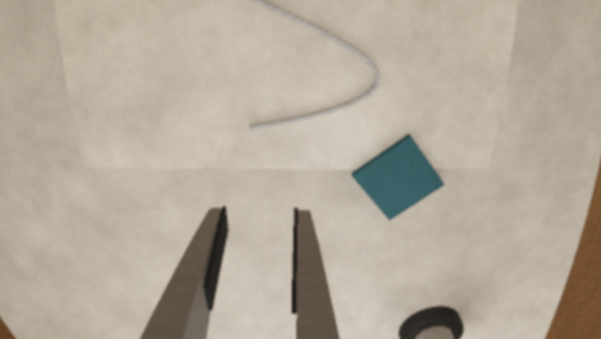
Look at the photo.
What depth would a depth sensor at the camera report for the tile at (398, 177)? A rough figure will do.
About 17 inches from the camera.

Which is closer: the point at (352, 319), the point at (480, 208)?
The point at (480, 208), I think.

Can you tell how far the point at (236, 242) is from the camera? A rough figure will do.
Around 19 inches.

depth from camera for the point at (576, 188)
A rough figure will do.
Estimated at 18 inches.

